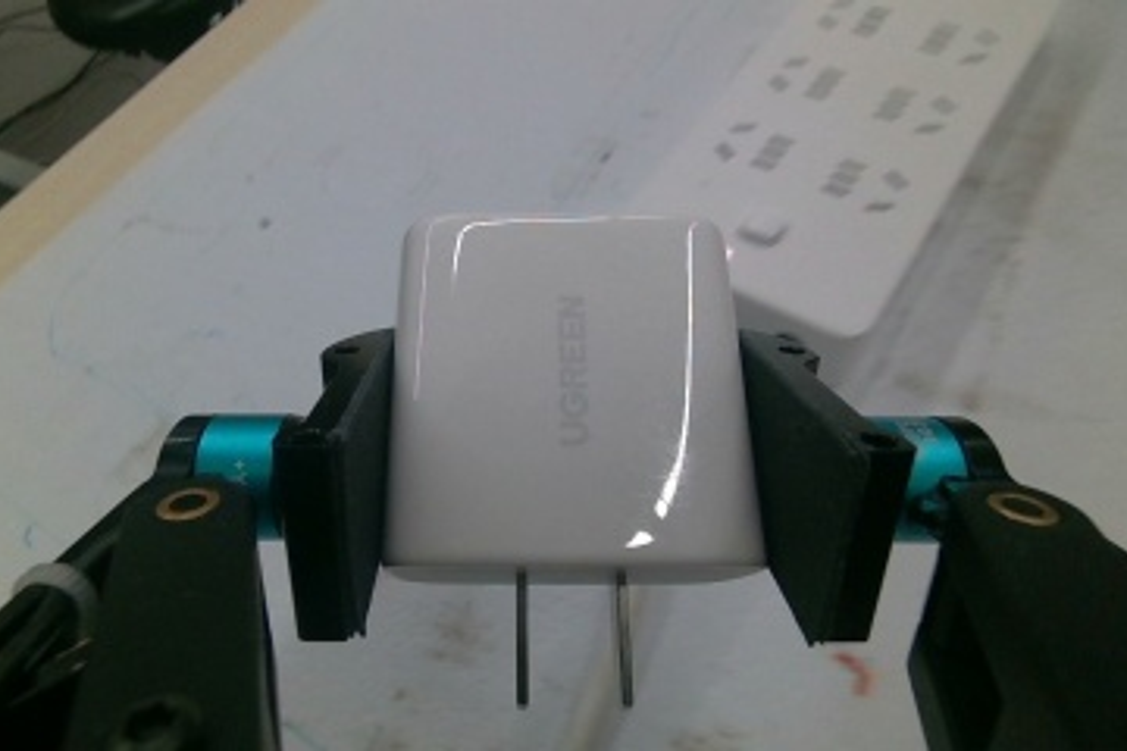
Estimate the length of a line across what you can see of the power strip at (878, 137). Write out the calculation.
Real size: about 8.8 cm
Edge pixels: (749, 61), (957, 183)
Size in pixels = sqrt((957 - 749)^2 + (183 - 61)^2) = 241 px
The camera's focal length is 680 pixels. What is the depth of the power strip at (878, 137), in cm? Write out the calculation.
Depth = focal length * real size / size in pixels = 680 * 8.8 / 241 = 24.8 cm
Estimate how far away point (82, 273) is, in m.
0.297
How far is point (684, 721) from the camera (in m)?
0.176
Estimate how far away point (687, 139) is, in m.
0.243
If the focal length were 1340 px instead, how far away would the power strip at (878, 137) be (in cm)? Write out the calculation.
Depth = focal length * real size / size in pixels = 1340 * 8.8 / 241 = 48.9 cm
